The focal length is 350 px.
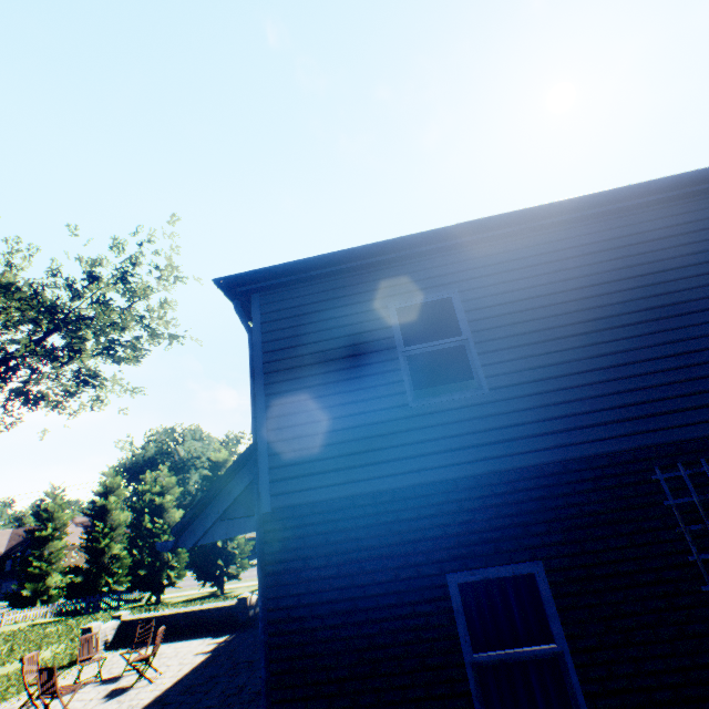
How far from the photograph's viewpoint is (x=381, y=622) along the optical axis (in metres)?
3.87

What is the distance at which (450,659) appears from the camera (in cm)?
367

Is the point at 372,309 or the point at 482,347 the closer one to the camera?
the point at 482,347

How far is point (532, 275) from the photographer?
5.10 meters

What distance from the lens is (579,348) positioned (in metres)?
4.62

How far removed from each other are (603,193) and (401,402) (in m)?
4.03

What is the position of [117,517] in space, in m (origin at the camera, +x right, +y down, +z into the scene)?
(-21.45, 14.82, 32.16)

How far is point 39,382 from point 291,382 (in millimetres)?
17434

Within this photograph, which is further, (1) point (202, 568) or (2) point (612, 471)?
(1) point (202, 568)

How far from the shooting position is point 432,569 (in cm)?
398

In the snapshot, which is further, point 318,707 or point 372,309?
point 372,309

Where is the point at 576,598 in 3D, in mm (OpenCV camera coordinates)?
(2313, 2544, 3691)

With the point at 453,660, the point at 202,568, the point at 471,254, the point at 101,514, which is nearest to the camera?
the point at 453,660

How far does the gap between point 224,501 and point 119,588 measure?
3560 cm

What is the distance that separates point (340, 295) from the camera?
17.9 ft

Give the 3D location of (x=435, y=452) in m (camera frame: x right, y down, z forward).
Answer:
(1.02, 1.22, 4.42)

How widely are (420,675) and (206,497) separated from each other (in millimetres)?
3147

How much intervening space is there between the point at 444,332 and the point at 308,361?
13.7ft

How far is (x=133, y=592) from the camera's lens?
29.3m

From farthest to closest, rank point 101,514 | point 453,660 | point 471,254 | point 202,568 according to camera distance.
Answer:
point 101,514 > point 202,568 > point 471,254 > point 453,660

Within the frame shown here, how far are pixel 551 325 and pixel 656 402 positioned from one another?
1.47 metres

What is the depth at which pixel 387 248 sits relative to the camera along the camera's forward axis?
5.18m

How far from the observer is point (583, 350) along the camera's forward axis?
15.1 ft
